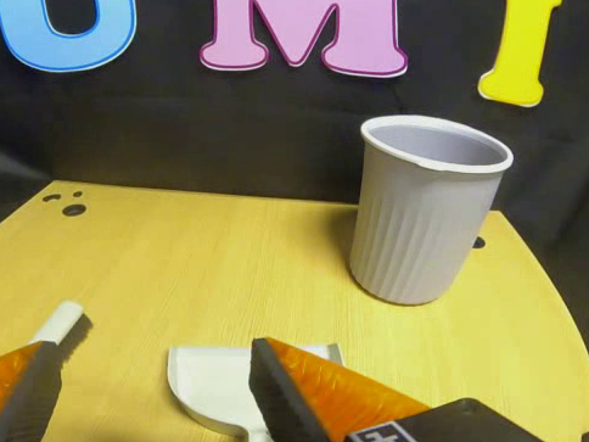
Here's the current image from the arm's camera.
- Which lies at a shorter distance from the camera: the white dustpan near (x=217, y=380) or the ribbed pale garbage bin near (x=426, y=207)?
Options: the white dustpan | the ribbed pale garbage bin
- the white dustpan
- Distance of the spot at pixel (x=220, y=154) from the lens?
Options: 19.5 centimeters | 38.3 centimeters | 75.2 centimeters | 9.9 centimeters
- 75.2 centimeters
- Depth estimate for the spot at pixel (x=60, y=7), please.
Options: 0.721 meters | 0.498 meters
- 0.498 meters
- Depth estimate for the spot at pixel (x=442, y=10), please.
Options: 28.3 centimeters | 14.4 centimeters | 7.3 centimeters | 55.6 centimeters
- 55.6 centimeters
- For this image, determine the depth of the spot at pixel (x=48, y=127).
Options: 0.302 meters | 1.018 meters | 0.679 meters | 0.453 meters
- 0.679 meters
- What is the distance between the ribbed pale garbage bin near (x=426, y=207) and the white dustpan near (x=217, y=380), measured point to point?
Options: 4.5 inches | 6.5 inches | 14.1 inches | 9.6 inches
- 14.1 inches
